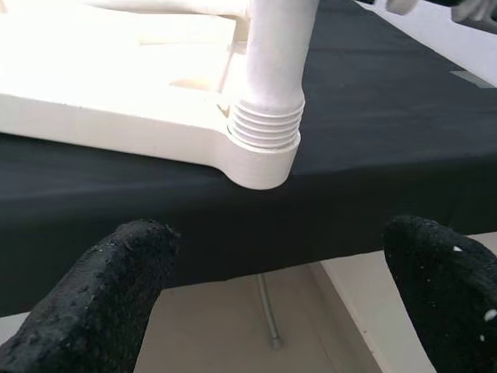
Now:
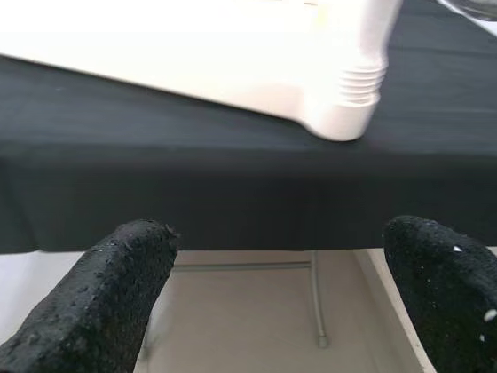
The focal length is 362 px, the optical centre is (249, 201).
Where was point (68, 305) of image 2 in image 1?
on the gripper
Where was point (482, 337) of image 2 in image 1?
on the gripper
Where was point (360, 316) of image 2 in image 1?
[311, 312]
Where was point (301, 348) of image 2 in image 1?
[257, 353]
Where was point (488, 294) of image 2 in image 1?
on the gripper
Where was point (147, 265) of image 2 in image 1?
on the gripper
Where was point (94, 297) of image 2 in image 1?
on the gripper
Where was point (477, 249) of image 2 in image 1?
on the gripper
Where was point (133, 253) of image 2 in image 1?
on the gripper
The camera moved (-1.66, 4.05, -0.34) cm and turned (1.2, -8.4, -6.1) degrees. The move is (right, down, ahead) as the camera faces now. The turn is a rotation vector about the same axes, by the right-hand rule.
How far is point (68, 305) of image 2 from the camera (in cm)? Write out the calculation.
Same point in image 1: it moves with the camera, so can't triangulate
Depth ≈ 6.0 cm
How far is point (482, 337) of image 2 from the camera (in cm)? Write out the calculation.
Same point in image 1: it moves with the camera, so can't triangulate
Depth ≈ 6.3 cm
